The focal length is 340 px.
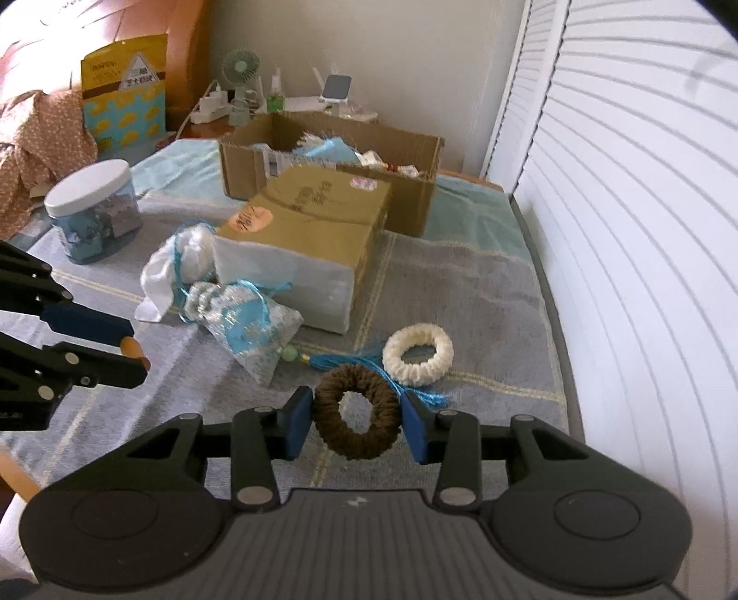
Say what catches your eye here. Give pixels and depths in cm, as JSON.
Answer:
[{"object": "white scrunchie", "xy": [418, 356], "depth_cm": 22.0}, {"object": "brown scrunchie", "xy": [332, 425], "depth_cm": 12.9}, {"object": "gold box", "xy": [314, 217], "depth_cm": 22.0}, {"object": "blue patterned pouch", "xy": [245, 319], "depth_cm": 19.6}]

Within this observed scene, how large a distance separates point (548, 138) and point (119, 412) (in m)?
0.53

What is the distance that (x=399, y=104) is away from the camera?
860 millimetres

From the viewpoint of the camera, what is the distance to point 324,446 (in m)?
0.17

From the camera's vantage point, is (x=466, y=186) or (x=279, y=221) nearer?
(x=279, y=221)

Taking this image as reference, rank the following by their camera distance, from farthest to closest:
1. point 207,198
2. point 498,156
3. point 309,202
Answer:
point 498,156 → point 207,198 → point 309,202

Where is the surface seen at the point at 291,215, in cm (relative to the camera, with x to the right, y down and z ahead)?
(-4.4, -6.7, 21.9)

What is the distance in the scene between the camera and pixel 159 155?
0.45 m

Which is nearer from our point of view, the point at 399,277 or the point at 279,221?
the point at 279,221

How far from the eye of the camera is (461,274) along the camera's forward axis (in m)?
0.28

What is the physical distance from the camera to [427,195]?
0.961 ft

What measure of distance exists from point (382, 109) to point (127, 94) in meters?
0.73

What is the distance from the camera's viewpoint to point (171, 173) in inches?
15.75

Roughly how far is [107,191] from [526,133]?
55.3 cm

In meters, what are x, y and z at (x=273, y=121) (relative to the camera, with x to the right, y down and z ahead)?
(-0.113, -0.260, 0.398)

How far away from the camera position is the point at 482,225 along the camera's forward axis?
358mm

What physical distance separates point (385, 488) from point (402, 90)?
3.283 feet

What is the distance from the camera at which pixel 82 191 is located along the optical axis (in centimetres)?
22.3
